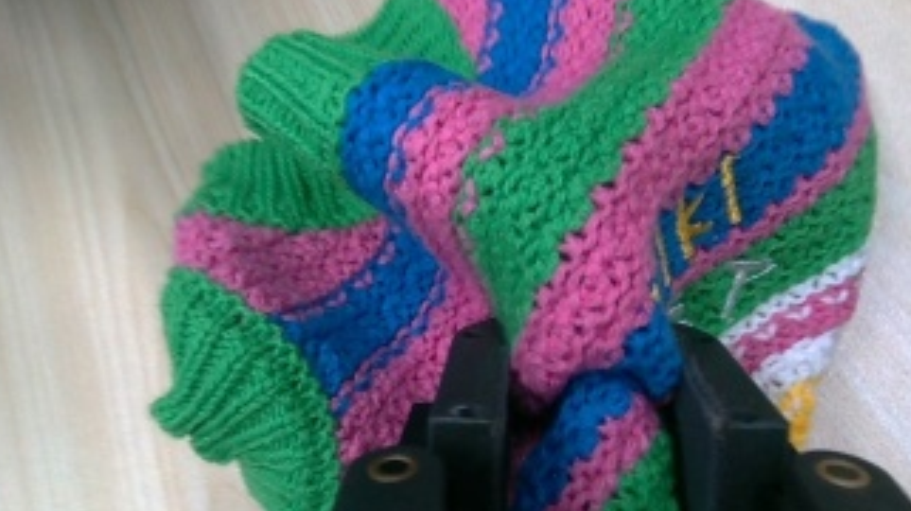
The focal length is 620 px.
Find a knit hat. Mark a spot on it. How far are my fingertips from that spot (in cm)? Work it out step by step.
Where the fingertips would meet: at (567, 359), depth ~ 11.2 cm
Knit hat: at (566, 160), depth ~ 7.8 cm
Forward = object depth - fingertip depth = 7.8 - 11.2 = -3.4 cm
Right of the fingertips ~ -0.3 cm
Down from the fingertips ~ -2.7 cm
Straight-line distance = sqrt(forward**2 + right**2 + down**2) = sqrt((-3.4)**2 + (-0.3)**2 + (-2.7)**2) = 4.4 cm
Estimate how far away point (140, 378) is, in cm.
15.6
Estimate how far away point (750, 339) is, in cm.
9.8
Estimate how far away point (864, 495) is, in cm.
6.3
